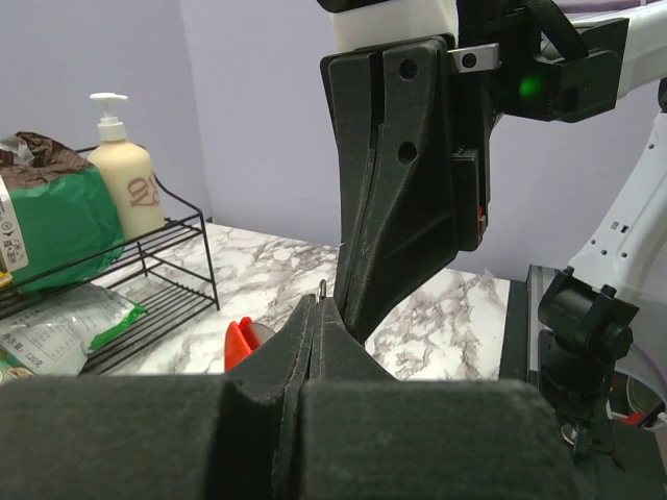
<question>What's the depth of point (x=473, y=450) in this frame?</question>
<answer>0.030m.</answer>
<question>What's the depth of point (x=128, y=157) in this frame?</question>
<answer>0.517m.</answer>
<question>What's the depth of point (x=215, y=269) in this frame?</question>
<answer>0.780m.</answer>
<question>What's the depth of point (x=516, y=348) in this frame?</question>
<answer>0.573m.</answer>
